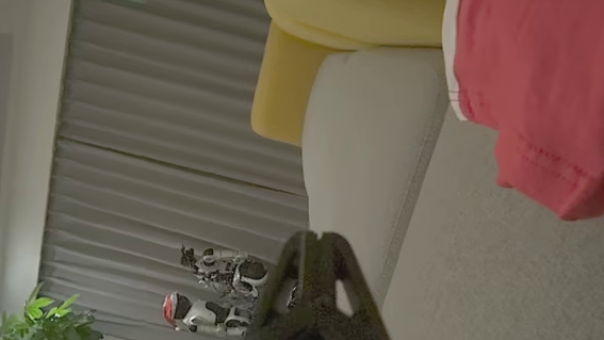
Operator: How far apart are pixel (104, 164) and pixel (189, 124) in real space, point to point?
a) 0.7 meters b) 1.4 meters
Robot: a)
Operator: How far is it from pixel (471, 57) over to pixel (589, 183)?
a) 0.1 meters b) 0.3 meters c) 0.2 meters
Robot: a)
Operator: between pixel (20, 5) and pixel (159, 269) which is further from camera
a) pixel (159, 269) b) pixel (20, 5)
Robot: a)
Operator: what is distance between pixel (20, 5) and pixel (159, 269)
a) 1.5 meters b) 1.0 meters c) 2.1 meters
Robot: c)
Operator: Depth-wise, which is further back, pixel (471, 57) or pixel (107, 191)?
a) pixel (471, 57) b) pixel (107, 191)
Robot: b)
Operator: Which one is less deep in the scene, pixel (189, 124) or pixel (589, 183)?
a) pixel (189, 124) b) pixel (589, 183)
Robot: b)
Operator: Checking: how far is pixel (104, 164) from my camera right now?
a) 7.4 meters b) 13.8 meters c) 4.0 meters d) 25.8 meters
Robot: c)
